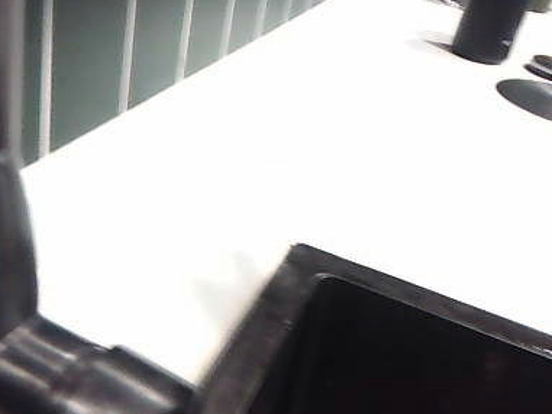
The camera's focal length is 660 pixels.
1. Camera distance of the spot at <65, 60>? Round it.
13 in
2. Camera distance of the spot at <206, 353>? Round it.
13 in
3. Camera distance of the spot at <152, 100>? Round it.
17 in
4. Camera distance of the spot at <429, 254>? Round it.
17 in
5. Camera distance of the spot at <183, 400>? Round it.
7 in
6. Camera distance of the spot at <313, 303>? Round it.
15 in
